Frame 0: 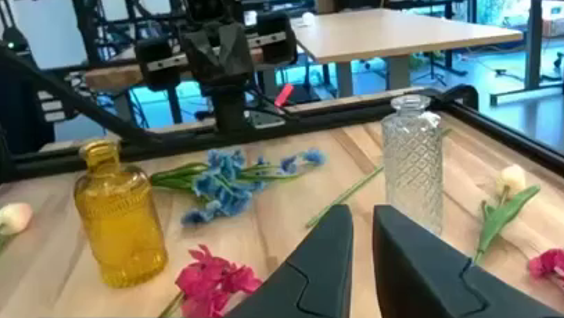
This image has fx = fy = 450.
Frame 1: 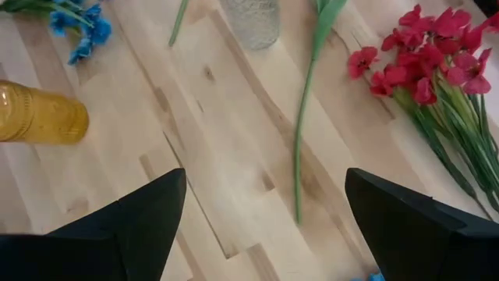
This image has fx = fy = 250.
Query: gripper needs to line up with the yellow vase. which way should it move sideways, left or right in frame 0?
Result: Left
